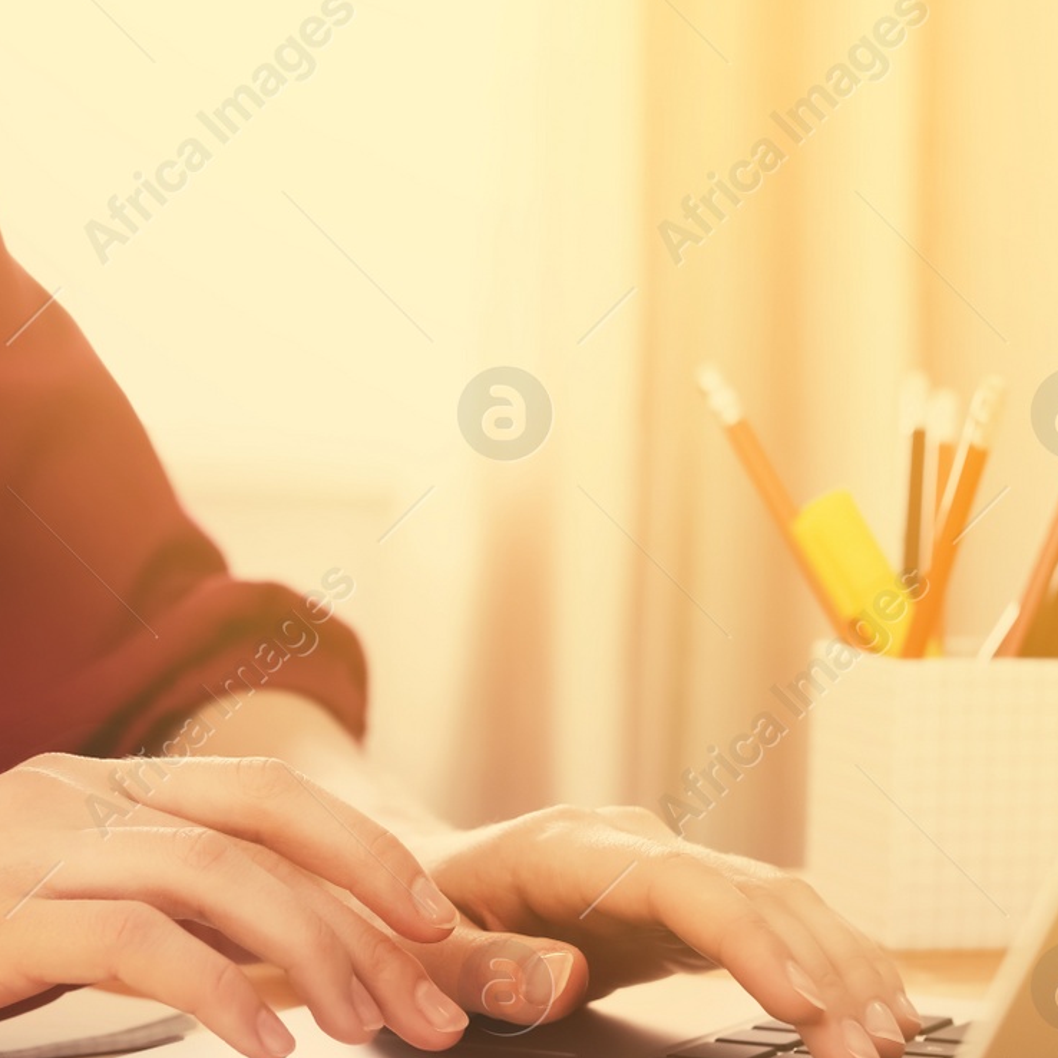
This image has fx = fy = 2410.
(1) Does the yellow marker measure wider than 40 mm across?
Solution: Nope.
(2) How far apart are the yellow marker located at 853,571 and the white pencil cup located at 948,789 in real space, point to point in millimeters? No need to be exact. Answer in a sentence.
Solution: The real-world distance between the yellow marker located at 853,571 and the white pencil cup located at 948,789 is approximately 91 mm.
